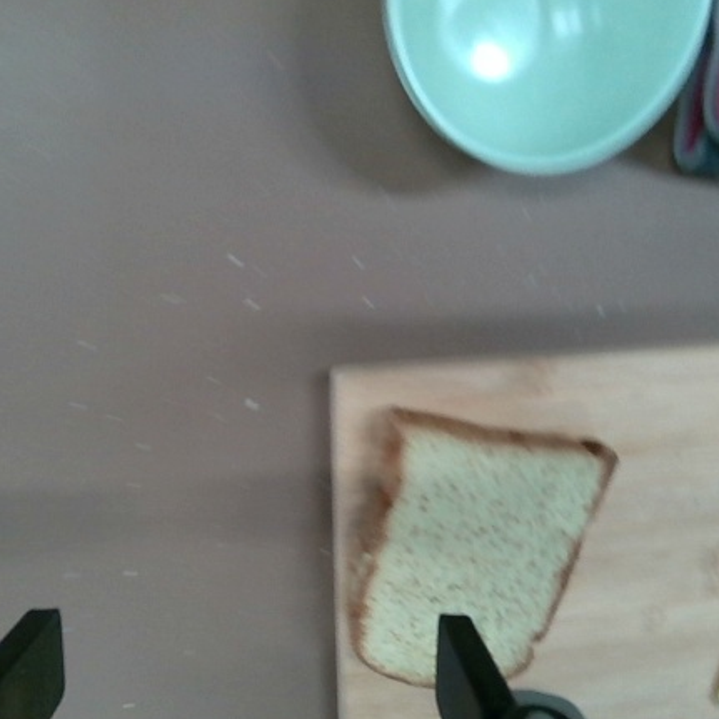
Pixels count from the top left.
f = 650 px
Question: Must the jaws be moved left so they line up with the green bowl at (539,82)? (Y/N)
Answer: N

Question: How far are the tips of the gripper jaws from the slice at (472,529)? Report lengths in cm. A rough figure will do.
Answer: approximately 18 cm

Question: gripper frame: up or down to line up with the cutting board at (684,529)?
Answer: down

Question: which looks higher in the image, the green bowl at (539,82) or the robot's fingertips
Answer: the green bowl at (539,82)

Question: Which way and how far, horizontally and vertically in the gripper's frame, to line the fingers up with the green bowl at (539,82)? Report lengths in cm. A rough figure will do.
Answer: right: 11 cm and up: 18 cm

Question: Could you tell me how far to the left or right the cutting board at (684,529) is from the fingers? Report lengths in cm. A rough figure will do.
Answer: right: 22 cm

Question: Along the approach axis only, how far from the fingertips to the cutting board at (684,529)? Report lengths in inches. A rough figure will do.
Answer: approximately 7 in

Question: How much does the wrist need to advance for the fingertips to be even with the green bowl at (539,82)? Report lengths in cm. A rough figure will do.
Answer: approximately 13 cm

